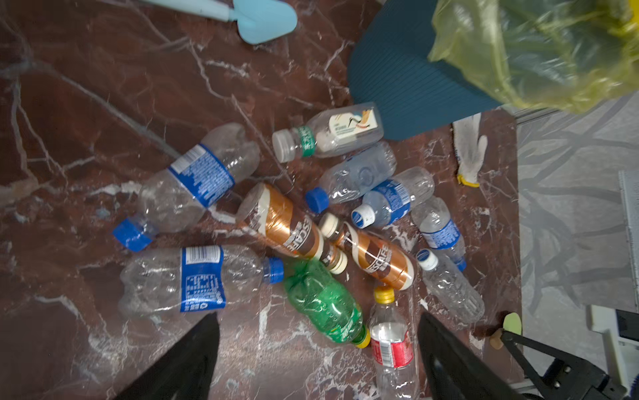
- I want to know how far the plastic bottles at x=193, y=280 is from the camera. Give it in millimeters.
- Depth: 222 mm.
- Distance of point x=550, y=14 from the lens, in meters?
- 0.182 m from the camera.
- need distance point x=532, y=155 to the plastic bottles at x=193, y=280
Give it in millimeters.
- It's about 967 mm.
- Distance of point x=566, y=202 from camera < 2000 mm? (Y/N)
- Y
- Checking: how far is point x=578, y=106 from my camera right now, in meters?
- That's 0.216 m.
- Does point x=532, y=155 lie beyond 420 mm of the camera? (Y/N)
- Y
